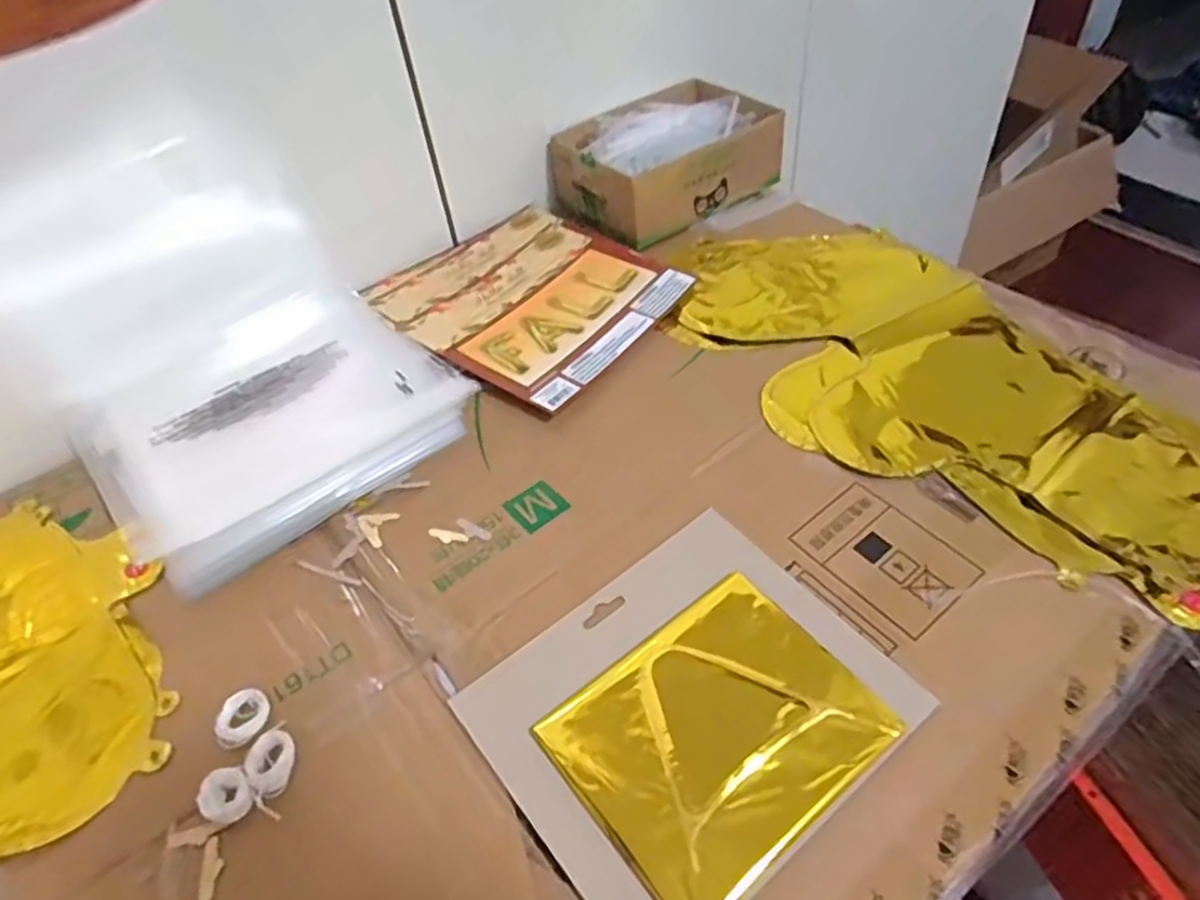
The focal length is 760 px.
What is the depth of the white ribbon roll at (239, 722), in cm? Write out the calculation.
Edges: (241, 689), (241, 747)
Actual size ~ 3.0 cm
Size in pixels = 747 - 689 = 58 px
Depth = focal length * actual size / size in pixels = 760 * 3.0 / 58 = 39.3 cm
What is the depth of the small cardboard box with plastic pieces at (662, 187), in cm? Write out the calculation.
Edges: (558, 208), (785, 114)
Actual size ~ 23.3 cm
Size in pixels = sqrt((785 - 558)**2 + (208 - 114)**2) = 246 px
Depth = focal length * actual size / size in pixels = 760 * 23.3 / 246 = 72.0 cm
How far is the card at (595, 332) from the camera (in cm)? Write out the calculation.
Edges: (443, 355), (693, 280)
Actual size ~ 21.0 cm
Size in pixels = sqrt((693 - 443)**2 + (355 - 280)**2) = 261 px
Depth = focal length * actual size / size in pixels = 760 * 21.0 / 261 = 61.1 cm
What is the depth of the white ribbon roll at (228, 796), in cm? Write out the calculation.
Edges: (226, 767), (226, 826)
Actual size ~ 2.9 cm
Size in pixels = 826 - 767 = 59 px
Depth = focal length * actual size / size in pixels = 760 * 2.9 / 59 = 37.4 cm
